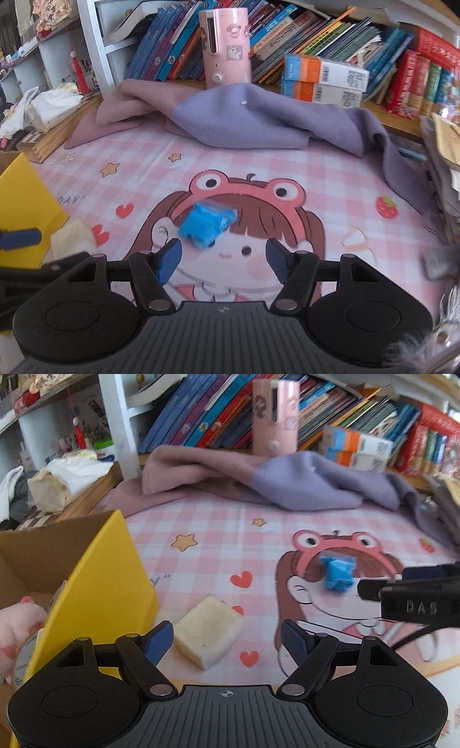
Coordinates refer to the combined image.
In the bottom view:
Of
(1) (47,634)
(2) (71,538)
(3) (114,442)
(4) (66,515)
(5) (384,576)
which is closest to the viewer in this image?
(1) (47,634)

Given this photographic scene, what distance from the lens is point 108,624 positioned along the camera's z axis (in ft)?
0.437

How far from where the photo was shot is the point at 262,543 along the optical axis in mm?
292

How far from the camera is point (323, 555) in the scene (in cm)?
27.4

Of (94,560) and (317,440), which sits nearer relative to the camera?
(94,560)

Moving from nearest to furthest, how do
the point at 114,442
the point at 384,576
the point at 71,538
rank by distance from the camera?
the point at 71,538, the point at 384,576, the point at 114,442

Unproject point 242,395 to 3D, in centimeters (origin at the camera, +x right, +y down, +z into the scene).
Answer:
(2.6, -33.8, 36.7)

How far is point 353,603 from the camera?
22.0 centimetres

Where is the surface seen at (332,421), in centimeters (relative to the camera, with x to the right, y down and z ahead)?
(21.3, -29.5, 37.1)

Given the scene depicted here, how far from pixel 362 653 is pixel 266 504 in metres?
0.313

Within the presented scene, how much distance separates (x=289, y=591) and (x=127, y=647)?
18.9 cm

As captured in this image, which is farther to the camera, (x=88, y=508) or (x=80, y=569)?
(x=88, y=508)

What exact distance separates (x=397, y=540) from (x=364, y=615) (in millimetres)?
181

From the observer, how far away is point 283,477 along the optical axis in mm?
312

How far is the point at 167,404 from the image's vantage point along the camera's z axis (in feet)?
1.302

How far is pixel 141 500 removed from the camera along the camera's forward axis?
0.350m

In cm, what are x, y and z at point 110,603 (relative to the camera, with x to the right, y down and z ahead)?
(-8.3, 2.8, 13.8)

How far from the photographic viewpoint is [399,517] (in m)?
0.339

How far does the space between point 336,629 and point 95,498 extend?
0.484 m

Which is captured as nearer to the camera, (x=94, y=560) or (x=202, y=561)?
(x=94, y=560)

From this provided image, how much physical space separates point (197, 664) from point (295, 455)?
1.064 ft

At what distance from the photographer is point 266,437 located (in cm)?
36.0

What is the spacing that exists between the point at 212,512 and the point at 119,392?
316mm
